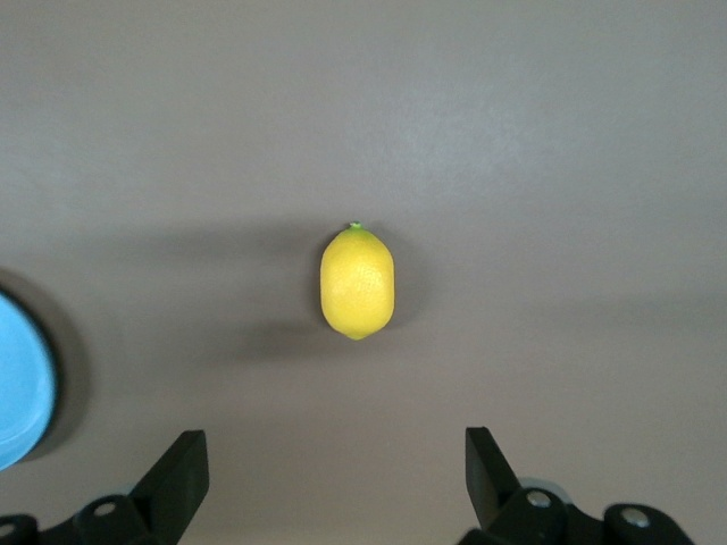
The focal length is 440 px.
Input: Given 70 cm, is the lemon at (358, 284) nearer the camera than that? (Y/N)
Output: Y.
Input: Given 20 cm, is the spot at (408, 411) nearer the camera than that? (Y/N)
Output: N.
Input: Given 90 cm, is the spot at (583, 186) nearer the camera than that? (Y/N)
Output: Y.
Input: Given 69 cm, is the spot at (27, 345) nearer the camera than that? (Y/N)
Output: Y.
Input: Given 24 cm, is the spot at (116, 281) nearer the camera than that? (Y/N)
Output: N.
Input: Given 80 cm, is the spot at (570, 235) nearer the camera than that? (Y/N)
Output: Y.
